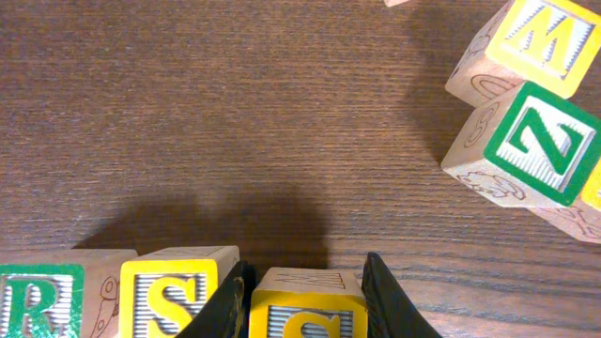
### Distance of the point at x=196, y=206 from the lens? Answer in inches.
Approximately 4.9 in.

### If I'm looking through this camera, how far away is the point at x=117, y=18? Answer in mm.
About 136 mm.

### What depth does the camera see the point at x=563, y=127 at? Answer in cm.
Somewhere near 9.3 cm.

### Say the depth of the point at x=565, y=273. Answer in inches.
The point at x=565, y=273 sits about 4.6 in away.

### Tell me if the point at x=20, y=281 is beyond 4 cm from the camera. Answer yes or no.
yes

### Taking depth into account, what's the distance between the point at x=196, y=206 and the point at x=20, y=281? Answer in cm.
roughly 5.7 cm

